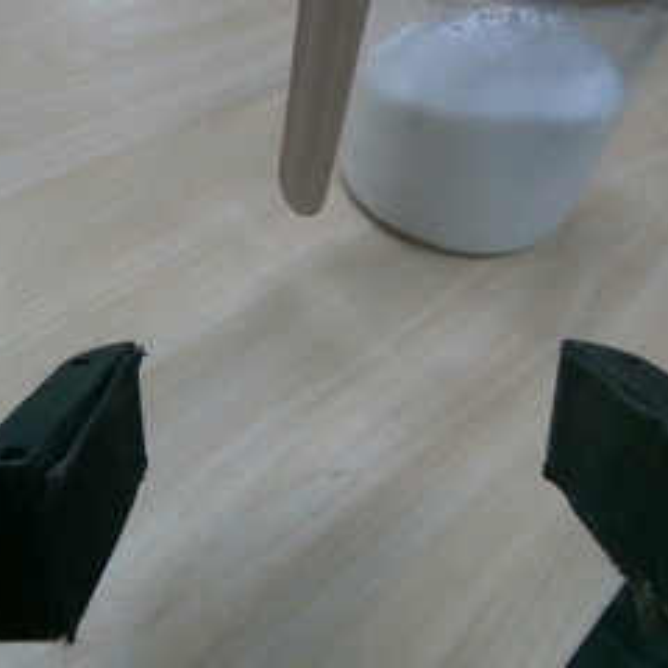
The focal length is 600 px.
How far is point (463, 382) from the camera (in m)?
0.15
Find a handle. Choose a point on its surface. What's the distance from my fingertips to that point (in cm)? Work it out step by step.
Where the fingertips would meet: pixel (355, 368), depth ≈ 11.2 cm
Handle: pixel (315, 82), depth ≈ 13.2 cm
Ahead = object depth - fingertip depth = 13.2 - 11.2 = 2.0 cm
Right of the fingertips ≈ -0.7 cm
Down from the fingertips ≈ -6.2 cm
Distance = √(ahead² + right² + down²) = √(2.0² + (-0.7)² + (-6.2)²) = 6.6 cm
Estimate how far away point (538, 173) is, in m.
0.16
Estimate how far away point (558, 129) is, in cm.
15.0
